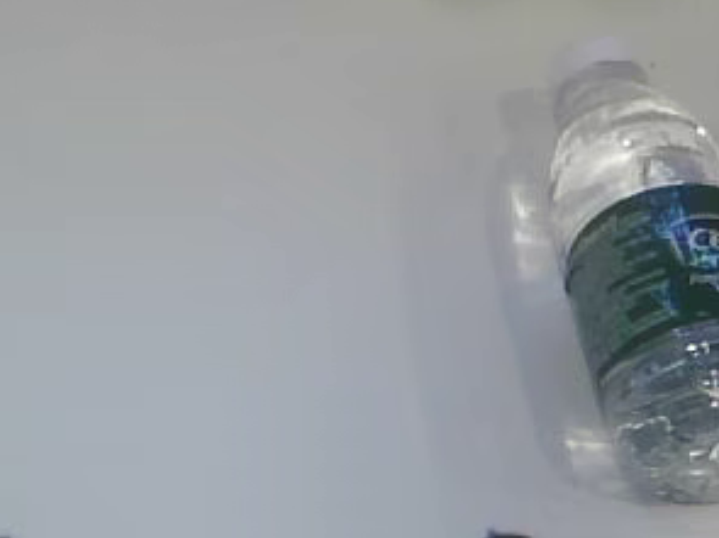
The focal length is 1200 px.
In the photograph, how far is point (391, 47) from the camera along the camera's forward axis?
0.52 metres

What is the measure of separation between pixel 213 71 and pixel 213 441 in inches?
7.33

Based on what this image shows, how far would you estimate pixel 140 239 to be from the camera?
45.3 cm

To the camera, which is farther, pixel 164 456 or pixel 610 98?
pixel 610 98

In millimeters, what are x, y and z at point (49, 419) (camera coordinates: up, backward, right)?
(-52, -400, -106)

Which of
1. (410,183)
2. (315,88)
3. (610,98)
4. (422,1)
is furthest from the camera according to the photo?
(422,1)

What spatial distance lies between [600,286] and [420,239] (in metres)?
0.09

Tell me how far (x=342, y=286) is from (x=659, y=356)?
123 millimetres

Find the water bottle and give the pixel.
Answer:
(673, 307)

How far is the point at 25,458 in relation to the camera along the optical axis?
0.39m

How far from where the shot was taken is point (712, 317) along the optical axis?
0.36m

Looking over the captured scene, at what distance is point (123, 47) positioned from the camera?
20.62 inches

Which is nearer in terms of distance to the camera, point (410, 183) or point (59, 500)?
point (59, 500)

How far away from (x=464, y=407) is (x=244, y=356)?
0.254 ft

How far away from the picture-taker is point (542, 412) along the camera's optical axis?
40.6 cm

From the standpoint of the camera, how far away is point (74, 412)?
0.40m

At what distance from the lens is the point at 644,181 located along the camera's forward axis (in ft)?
1.31

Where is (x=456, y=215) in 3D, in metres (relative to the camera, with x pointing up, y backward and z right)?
(0.020, -0.462, 0.036)
